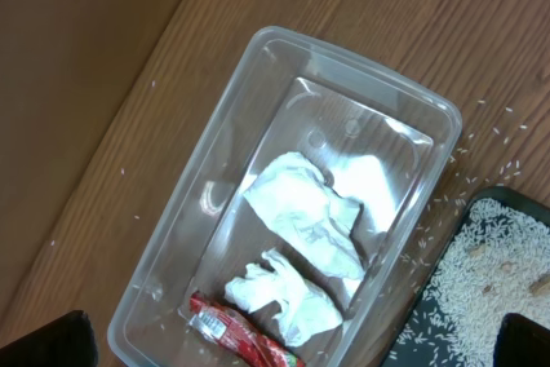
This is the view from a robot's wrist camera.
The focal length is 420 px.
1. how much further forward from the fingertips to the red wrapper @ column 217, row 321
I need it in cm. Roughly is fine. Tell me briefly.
25 centimetres or so.
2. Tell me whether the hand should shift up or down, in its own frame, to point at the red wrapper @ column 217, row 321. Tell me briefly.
The gripper should go down.
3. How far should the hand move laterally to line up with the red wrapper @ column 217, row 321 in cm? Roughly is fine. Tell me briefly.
Estimate: 8 centimetres to the left.
